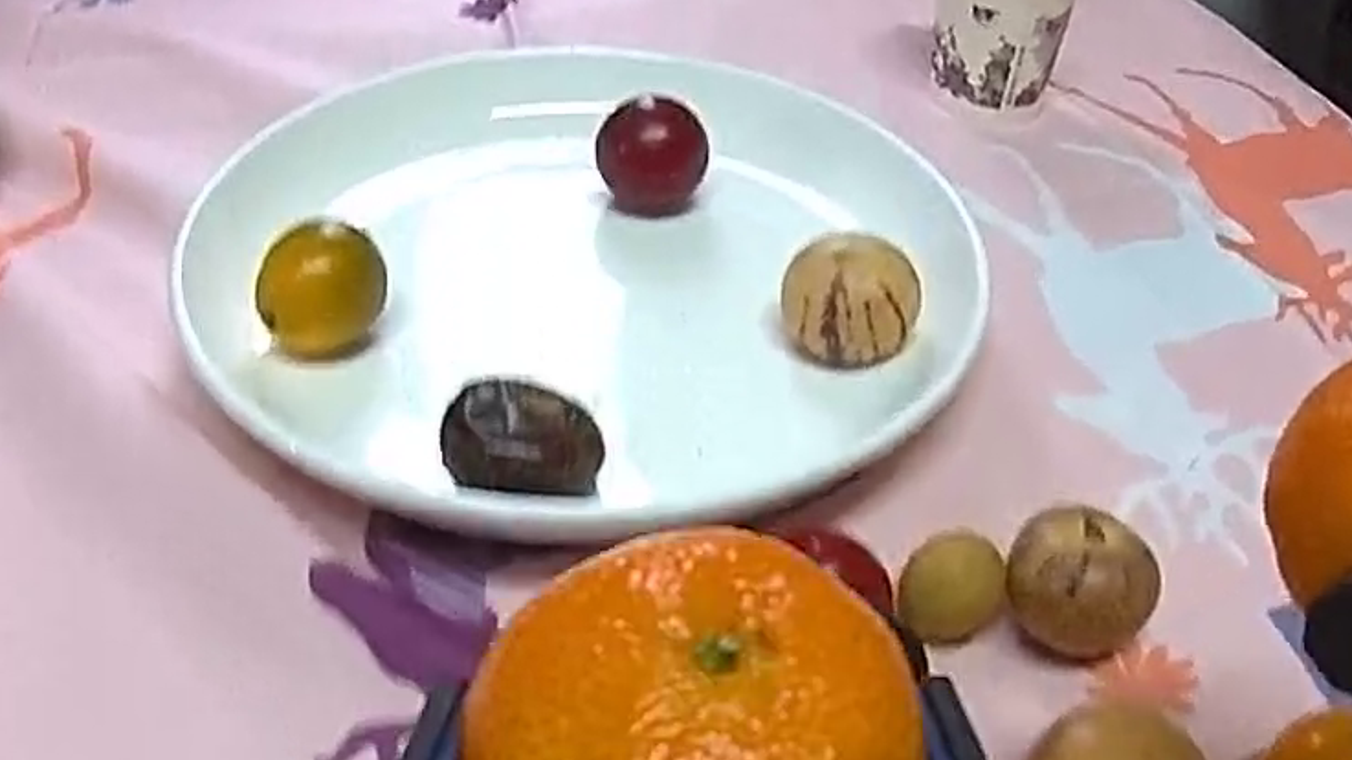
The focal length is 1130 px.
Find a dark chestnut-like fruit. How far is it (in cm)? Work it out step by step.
Position in the image: (523, 437)
Opposite edges: (439, 431), (602, 443)
Span in the image = sqrt((602 - 439)^2 + (443 - 431)^2) = 163 px
True span ≈ 4.1 cm
Depth = focal length * true span / span in the image = 1130 * 4.1 / 163 = 28.4 cm
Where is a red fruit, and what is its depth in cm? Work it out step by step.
Position in the image: (648, 155)
Opposite edges: (652, 94), (652, 219)
Span in the image = 219 - 94 = 125 px
True span ≈ 4.4 cm
Depth = focal length * true span / span in the image = 1130 * 4.4 / 125 = 39.8 cm
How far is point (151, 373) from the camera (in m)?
0.318
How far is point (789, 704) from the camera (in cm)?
9.3
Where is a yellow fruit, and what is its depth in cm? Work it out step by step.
Position in the image: (320, 289)
Opposite edges: (319, 219), (319, 364)
Span in the image = 364 - 219 = 145 px
True span ≈ 4.2 cm
Depth = focal length * true span / span in the image = 1130 * 4.2 / 145 = 32.7 cm
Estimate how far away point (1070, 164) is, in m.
0.452
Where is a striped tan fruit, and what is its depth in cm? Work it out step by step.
Position in the image: (846, 298)
Opposite edges: (778, 302), (923, 302)
Span in the image = 923 - 778 = 145 px
True span ≈ 4.3 cm
Depth = focal length * true span / span in the image = 1130 * 4.3 / 145 = 33.5 cm
